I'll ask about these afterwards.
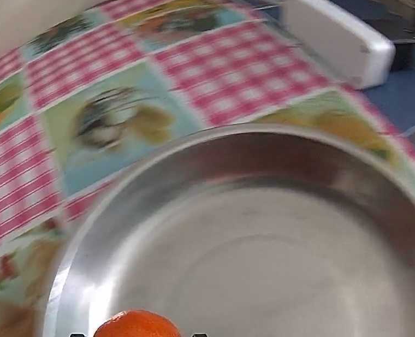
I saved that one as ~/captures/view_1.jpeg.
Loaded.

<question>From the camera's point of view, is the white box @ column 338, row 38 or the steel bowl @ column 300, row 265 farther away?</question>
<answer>the white box</answer>
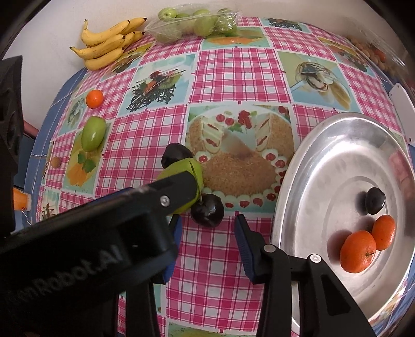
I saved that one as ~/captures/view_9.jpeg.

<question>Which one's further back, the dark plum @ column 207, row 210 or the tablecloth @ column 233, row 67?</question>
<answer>the tablecloth</answer>
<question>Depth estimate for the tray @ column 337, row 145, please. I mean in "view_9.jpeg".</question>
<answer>119 millimeters</answer>
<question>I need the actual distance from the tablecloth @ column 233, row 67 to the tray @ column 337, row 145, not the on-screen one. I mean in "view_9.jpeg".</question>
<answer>164 millimeters</answer>
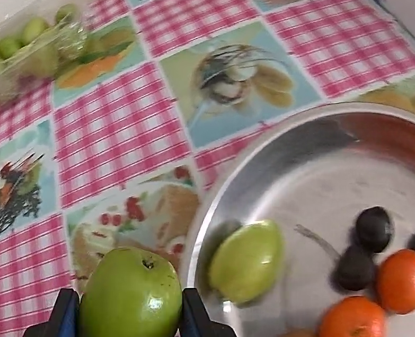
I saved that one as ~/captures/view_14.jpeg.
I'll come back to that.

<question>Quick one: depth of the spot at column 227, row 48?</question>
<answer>301 millimeters</answer>
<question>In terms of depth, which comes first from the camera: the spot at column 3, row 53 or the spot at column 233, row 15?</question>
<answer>the spot at column 233, row 15</answer>
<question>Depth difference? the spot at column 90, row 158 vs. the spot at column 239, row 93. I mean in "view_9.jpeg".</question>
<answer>32 millimeters</answer>
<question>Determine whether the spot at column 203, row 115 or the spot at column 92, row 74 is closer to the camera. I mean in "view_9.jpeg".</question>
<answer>the spot at column 203, row 115</answer>
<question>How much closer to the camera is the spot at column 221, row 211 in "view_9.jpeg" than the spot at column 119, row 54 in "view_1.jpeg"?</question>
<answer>202 millimeters</answer>
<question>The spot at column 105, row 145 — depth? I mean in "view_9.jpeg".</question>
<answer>197 millimeters</answer>
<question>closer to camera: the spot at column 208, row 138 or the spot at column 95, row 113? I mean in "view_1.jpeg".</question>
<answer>the spot at column 208, row 138</answer>
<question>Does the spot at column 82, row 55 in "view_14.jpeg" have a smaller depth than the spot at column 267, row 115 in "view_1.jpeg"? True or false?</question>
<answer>false</answer>
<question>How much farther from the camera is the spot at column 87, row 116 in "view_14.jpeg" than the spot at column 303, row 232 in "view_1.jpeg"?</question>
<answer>109 millimeters</answer>
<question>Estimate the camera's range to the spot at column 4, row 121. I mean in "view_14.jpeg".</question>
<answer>342 millimeters</answer>
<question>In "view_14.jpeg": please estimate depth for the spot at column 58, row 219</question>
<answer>258 millimeters</answer>
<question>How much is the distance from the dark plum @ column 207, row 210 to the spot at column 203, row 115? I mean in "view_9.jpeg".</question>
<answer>106 millimeters</answer>
